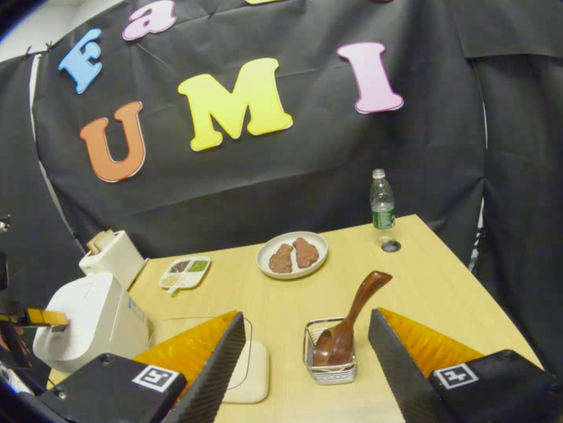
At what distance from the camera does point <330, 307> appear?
485 mm

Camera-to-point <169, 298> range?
640 mm

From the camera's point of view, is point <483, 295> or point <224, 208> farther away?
Point <224, 208>

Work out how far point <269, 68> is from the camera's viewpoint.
757 mm

